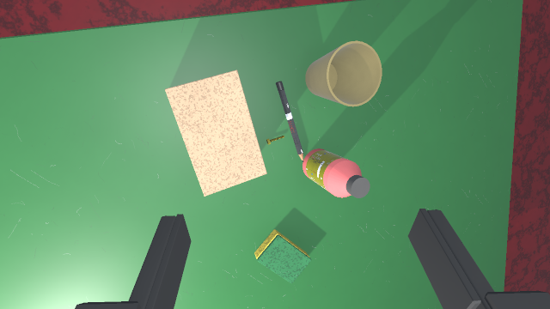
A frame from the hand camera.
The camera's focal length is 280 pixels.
**Question:** How far is it from the surface at (x=306, y=199) over to the cup @ (x=346, y=75)?
**Answer:** 9.0 inches

**Question:** What's the camera depth reading for the bolt @ (x=269, y=141)?
**Answer:** 18.2 inches

**Question:** Check whether the distance from the camera to the surface at (x=306, y=199) is below 15 inches.
**Answer:** no

